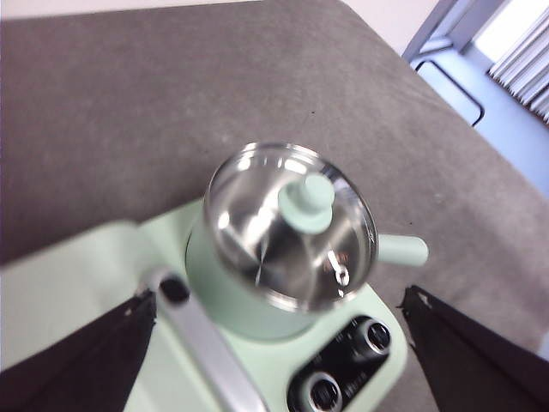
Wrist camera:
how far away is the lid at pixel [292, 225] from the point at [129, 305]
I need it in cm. 20.8 cm
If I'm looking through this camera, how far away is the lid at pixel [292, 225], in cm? 30.9 cm
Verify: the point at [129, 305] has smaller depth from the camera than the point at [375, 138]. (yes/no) Yes
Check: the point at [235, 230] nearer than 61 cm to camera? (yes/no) Yes
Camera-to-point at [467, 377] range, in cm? 8.7 cm
